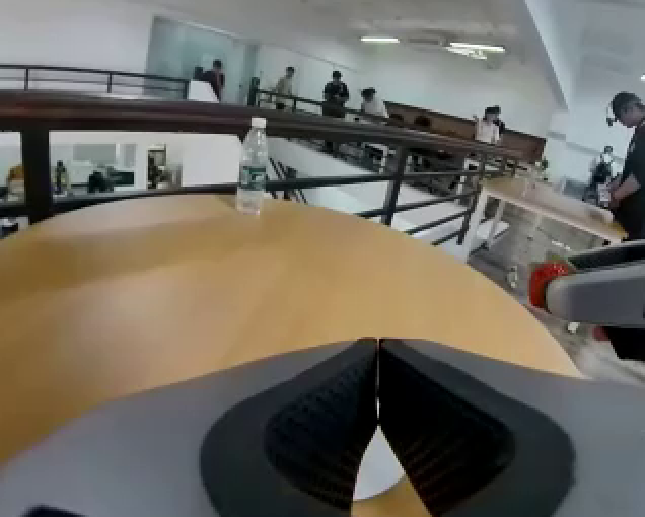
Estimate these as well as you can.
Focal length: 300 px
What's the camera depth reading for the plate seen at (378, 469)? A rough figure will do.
Maybe 0.3 m.
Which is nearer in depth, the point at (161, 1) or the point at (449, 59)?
I'd say the point at (161, 1).
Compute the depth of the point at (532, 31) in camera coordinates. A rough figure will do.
That's 1.8 m.
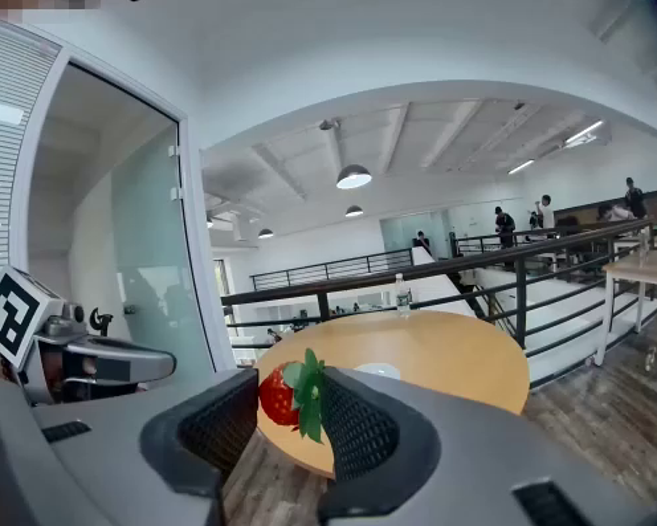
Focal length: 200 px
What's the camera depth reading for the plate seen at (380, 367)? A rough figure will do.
Maybe 0.6 m.
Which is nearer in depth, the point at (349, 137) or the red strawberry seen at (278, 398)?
I'd say the red strawberry seen at (278, 398).
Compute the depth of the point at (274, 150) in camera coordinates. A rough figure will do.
That's 3.9 m.
